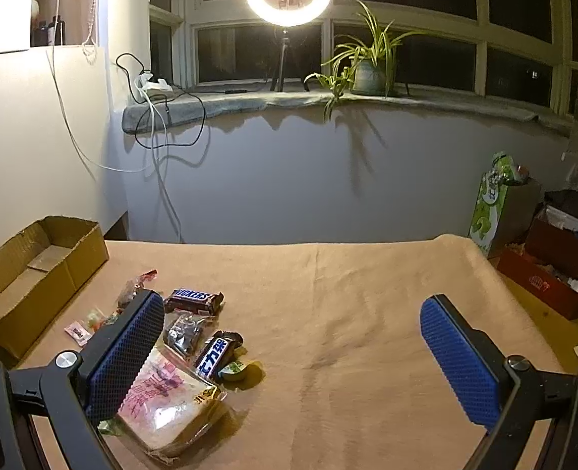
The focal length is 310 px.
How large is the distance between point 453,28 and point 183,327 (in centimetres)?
174.8

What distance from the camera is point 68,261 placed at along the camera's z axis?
0.35m

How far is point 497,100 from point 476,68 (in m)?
0.21

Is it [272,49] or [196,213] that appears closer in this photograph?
[196,213]

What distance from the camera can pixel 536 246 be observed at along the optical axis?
0.69m

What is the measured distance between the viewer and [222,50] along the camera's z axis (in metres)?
1.33

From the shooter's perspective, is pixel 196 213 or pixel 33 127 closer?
pixel 33 127

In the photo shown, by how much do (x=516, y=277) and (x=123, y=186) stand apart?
122.4 cm

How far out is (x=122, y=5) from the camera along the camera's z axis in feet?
2.18

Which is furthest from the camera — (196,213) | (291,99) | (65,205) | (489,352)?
(196,213)

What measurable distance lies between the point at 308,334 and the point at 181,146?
2.209 feet

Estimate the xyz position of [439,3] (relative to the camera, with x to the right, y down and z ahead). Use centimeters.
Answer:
(78.6, -117.0, 113.8)

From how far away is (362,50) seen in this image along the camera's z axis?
0.71 meters

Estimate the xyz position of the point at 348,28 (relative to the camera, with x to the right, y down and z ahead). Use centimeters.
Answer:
(28.9, -98.1, 124.1)

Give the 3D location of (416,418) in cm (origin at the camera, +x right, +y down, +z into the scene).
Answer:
(11.5, 17.0, 23.3)

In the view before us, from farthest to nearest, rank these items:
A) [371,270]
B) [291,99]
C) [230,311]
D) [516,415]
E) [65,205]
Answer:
[291,99], [65,205], [371,270], [230,311], [516,415]

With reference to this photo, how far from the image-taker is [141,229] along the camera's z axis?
0.95 metres

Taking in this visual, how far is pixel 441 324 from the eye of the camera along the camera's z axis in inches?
3.65

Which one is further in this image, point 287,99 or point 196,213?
point 196,213

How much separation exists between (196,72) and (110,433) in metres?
1.56

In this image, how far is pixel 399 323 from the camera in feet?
1.13

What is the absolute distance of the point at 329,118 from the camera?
2.538ft

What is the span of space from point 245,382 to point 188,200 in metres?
0.71
